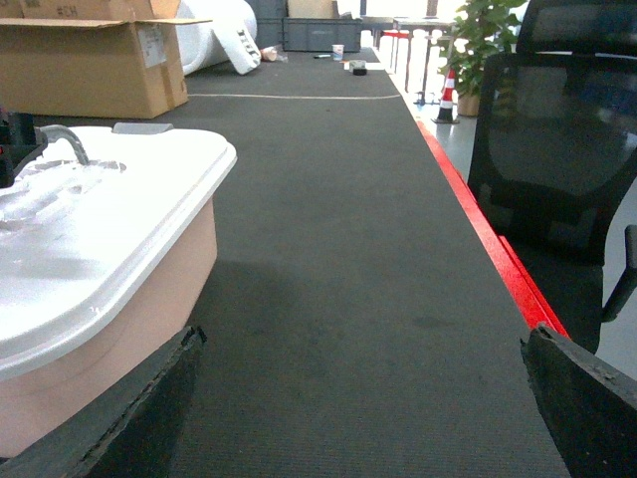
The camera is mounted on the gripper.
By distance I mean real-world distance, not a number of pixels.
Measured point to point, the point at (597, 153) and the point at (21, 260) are 127.5 centimeters apart.
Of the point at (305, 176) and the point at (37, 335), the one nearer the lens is the point at (37, 335).
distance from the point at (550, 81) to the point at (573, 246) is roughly 48.3 centimeters
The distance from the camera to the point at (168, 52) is 120.4 centimeters.
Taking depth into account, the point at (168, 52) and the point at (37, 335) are 124.0 centimeters apart.
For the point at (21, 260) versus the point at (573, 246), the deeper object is the point at (573, 246).
